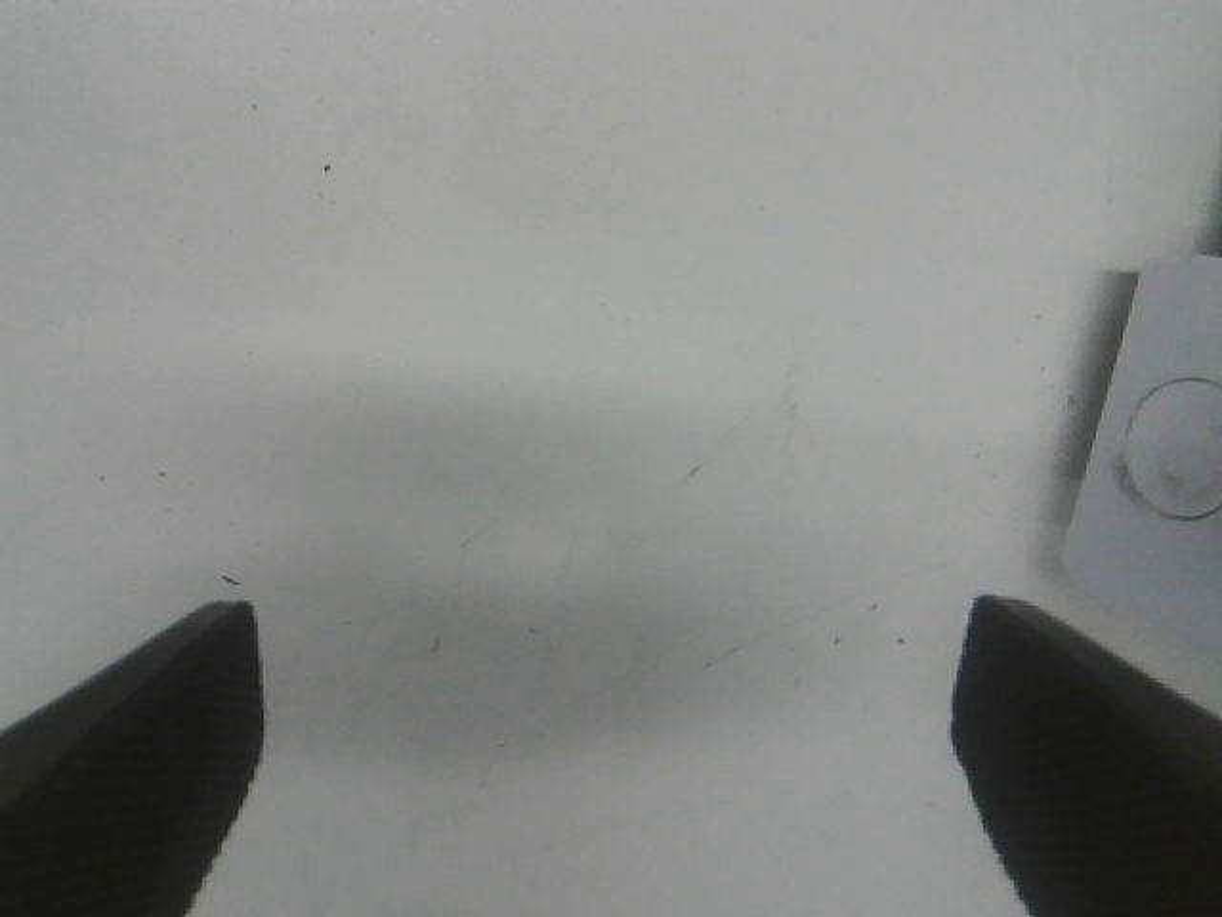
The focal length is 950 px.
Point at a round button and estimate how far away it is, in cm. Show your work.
Location: (1173, 444)
Edges: (1173, 383), (1173, 516)
Size in the image = 516 − 383 = 133 px
True size ≈ 3.5 cm
Distance from the camera = focal length × true size ÷ size in the image = 950 × 3.5 ÷ 133 = 25.0 cm
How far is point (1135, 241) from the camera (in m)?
0.282
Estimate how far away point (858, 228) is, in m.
0.256
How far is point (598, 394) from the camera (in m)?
0.247
